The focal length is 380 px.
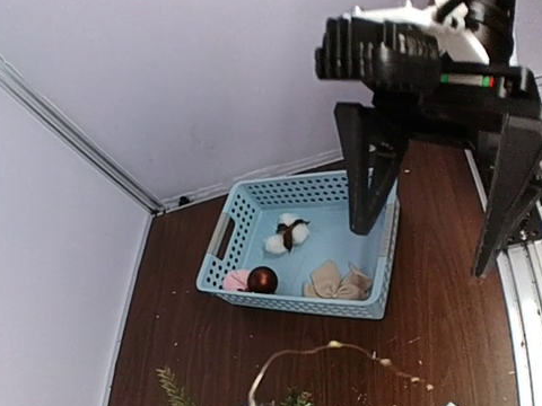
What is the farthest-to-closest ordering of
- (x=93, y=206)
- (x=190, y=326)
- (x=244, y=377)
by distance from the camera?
(x=93, y=206) → (x=190, y=326) → (x=244, y=377)

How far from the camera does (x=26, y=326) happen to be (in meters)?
0.567

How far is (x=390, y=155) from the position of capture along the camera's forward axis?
239mm

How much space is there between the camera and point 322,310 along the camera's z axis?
1.682 ft

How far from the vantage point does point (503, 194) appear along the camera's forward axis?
0.503 ft

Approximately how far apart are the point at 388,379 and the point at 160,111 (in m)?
0.620

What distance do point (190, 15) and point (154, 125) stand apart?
265 mm

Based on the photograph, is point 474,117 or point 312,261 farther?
point 312,261

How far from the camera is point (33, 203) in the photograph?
650 mm

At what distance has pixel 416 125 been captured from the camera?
230mm

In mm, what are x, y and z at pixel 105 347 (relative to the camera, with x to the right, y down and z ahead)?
(-348, 304, 708)

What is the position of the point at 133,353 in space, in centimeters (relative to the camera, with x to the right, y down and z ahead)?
(-27.0, 29.6, 67.5)

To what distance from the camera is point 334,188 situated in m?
0.614

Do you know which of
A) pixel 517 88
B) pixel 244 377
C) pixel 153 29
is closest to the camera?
pixel 517 88

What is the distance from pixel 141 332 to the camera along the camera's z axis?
701mm

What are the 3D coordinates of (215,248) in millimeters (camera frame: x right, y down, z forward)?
(-92, 75, 620)

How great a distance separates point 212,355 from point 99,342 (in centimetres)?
28.6

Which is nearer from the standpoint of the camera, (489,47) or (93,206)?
(489,47)

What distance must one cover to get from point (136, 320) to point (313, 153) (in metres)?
0.507

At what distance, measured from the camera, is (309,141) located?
761mm

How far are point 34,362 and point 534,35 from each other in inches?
41.65

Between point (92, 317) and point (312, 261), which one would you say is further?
point (92, 317)

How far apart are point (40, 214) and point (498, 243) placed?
2.475 feet
